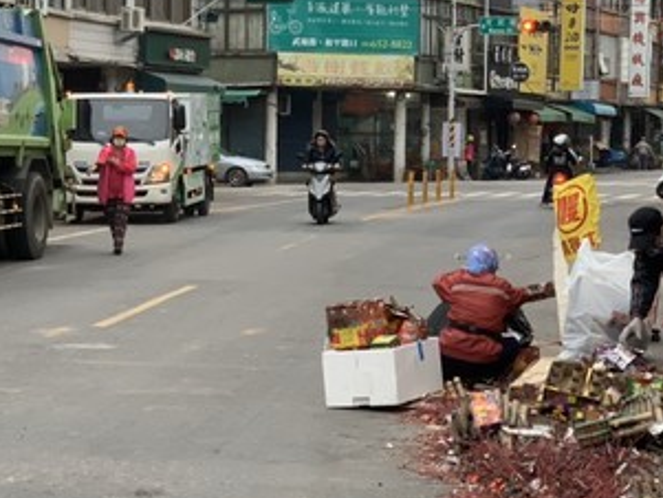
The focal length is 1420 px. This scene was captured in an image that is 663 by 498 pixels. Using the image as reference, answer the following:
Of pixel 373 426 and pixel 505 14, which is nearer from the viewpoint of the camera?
pixel 373 426

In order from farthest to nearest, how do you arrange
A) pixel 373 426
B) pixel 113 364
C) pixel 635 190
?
pixel 635 190 → pixel 113 364 → pixel 373 426

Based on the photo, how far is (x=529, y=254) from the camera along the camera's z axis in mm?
21186

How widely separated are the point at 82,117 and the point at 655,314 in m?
16.7

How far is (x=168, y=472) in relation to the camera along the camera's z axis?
7051 millimetres

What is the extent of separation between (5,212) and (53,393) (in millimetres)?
9256

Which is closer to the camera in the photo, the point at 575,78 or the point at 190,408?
the point at 190,408

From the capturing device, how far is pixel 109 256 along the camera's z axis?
1914cm

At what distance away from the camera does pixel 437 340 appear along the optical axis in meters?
9.35

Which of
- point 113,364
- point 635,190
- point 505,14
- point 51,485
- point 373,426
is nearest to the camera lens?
point 51,485

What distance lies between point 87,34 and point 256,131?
19062 mm

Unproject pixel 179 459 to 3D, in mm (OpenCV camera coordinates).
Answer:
(-786, 1087, 7353)

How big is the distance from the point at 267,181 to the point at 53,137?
3155cm

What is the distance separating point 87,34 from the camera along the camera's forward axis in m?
39.9

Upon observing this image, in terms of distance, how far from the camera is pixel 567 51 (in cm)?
7337

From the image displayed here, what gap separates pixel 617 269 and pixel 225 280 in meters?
6.89

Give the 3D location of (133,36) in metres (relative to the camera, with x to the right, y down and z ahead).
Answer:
(-5.96, -6.40, 42.49)

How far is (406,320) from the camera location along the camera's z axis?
9.32 m

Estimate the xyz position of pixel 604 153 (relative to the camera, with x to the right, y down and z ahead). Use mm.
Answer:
(15098, -5328, 80158)

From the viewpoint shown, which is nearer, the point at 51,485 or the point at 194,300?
the point at 51,485

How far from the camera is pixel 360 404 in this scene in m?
8.97

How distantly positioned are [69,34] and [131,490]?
33380 millimetres

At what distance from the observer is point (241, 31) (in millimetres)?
57323
